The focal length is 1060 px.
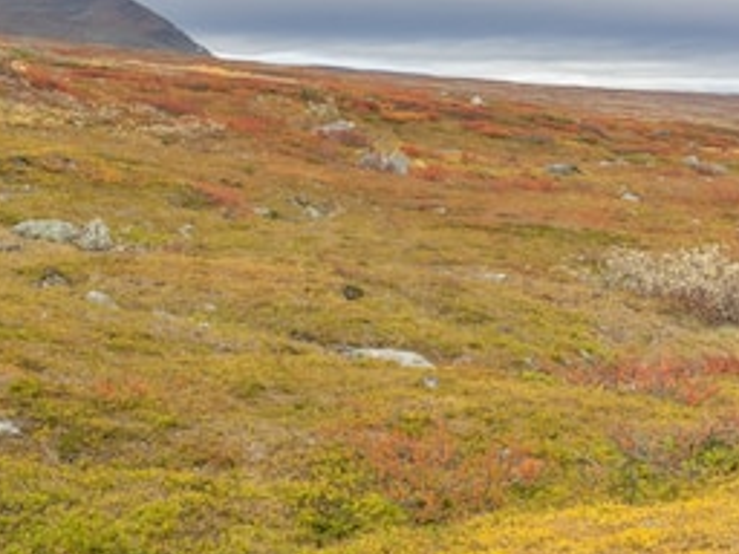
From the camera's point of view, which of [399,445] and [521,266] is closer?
[399,445]

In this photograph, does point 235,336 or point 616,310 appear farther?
point 616,310

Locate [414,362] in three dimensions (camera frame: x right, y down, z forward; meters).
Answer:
(0.99, 2.01, 24.95)

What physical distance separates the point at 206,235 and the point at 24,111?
78.0 feet

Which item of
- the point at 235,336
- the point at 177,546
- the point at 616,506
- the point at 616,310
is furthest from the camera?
the point at 616,310

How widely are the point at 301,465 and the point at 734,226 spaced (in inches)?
1731

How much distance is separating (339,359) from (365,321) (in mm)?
4014

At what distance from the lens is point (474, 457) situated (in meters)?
18.4

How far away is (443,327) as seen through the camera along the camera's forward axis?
93.5ft

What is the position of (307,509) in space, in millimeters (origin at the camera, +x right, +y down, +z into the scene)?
(-964, 3544, 15951)

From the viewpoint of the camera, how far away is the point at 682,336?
34359mm

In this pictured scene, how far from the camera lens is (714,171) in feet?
270

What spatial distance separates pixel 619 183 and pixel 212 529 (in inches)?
2280

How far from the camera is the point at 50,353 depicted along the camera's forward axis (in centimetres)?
2029

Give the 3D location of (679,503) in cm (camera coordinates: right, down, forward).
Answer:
(477, 356, 1709)

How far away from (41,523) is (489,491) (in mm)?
7177

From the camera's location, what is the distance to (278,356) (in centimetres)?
2305

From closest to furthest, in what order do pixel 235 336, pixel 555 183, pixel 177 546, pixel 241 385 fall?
pixel 177 546 → pixel 241 385 → pixel 235 336 → pixel 555 183

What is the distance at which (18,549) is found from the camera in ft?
44.1

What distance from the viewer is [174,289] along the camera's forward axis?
1108 inches

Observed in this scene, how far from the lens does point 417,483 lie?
17.2 meters

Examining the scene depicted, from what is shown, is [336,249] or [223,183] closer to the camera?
[336,249]

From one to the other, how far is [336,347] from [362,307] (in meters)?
3.69
